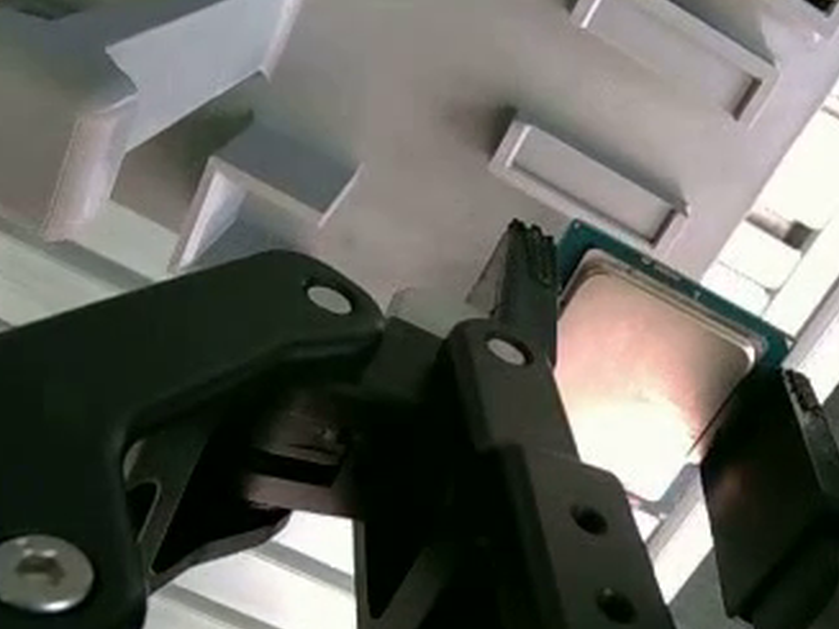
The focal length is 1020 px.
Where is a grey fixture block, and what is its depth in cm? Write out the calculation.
Pixel: (534, 160)
Edge pixels: (500, 142), (673, 237)
Span in the image = sqrt((673 - 500)**2 + (237 - 142)**2) = 197 px
True span ~ 5.7 cm
Distance from the camera = focal length * true span / span in the image = 1020 * 5.7 / 197 = 29.5 cm
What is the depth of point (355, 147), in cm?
30.2
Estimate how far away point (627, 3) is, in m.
0.270
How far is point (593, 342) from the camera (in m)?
0.151
